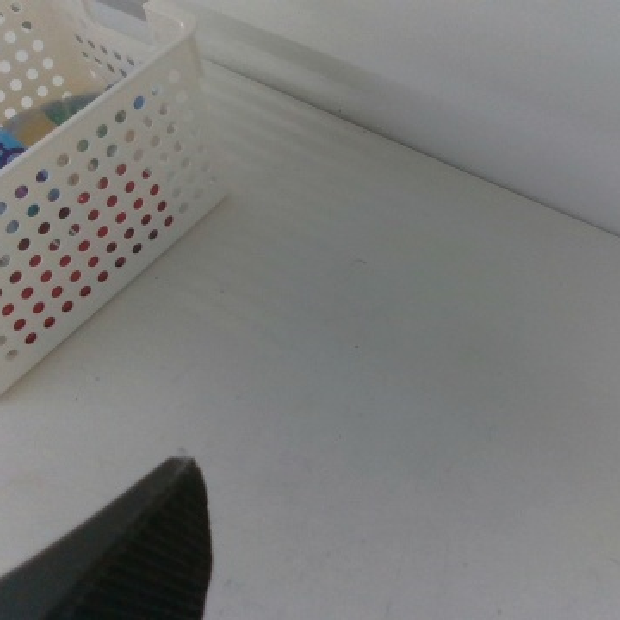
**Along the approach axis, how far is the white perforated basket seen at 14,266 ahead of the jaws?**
About 337 mm.

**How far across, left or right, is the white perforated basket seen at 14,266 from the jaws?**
235 mm to the left.

